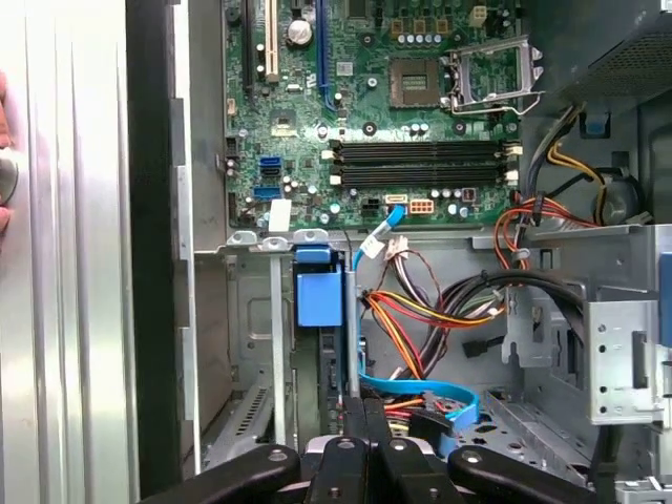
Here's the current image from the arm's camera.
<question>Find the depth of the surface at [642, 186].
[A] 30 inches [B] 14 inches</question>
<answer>[B] 14 inches</answer>
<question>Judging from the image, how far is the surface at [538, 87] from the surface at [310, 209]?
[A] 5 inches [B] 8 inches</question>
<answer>[B] 8 inches</answer>
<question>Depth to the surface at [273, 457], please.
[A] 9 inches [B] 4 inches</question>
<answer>[B] 4 inches</answer>
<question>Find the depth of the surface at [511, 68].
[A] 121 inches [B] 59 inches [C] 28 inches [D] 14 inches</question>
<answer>[D] 14 inches</answer>
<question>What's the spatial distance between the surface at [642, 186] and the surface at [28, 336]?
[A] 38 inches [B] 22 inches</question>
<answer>[B] 22 inches</answer>
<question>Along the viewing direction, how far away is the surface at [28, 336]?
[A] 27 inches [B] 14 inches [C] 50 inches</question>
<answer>[B] 14 inches</answer>
